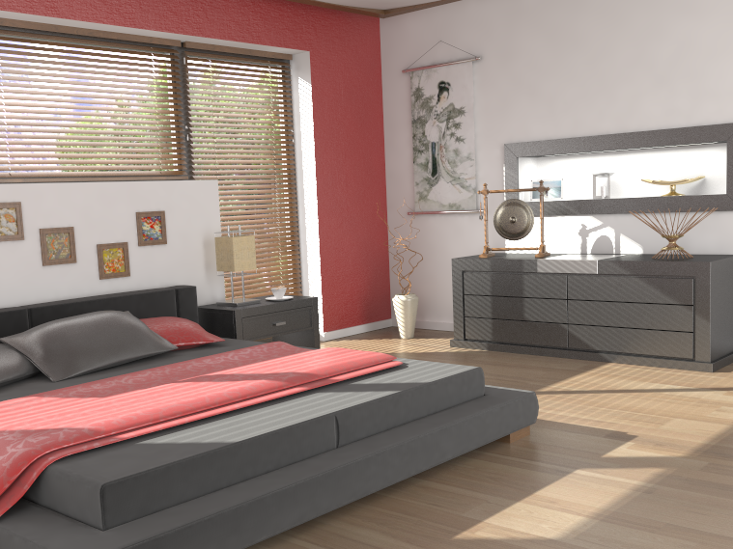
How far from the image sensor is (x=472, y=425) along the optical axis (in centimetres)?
329

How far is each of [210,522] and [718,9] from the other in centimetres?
435

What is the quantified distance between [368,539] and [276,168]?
3.98 meters

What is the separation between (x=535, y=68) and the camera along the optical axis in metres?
5.92

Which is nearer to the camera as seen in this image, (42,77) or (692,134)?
(42,77)

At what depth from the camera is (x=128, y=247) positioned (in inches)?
195

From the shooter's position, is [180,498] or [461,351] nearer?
[180,498]

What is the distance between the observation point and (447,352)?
5.67m

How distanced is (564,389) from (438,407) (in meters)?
1.34

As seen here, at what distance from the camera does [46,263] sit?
14.9 ft

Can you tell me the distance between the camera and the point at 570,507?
9.21 feet

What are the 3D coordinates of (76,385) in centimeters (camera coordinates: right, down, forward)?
(-116, 45, 338)

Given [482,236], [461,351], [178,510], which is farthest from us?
[482,236]

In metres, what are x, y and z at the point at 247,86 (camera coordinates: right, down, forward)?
(-0.83, -1.30, 5.96)

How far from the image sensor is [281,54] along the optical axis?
6.18m

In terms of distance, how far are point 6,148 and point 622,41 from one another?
376cm

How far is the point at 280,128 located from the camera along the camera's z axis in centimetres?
620

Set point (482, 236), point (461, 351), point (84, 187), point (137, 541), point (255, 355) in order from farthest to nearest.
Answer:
1. point (482, 236)
2. point (461, 351)
3. point (84, 187)
4. point (255, 355)
5. point (137, 541)

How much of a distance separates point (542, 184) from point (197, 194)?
2216 millimetres

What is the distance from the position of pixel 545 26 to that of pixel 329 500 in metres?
4.16

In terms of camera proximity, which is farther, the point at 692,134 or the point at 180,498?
the point at 692,134

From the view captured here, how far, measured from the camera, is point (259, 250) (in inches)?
240

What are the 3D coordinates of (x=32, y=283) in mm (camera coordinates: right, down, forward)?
(-1779, 46, 4492)
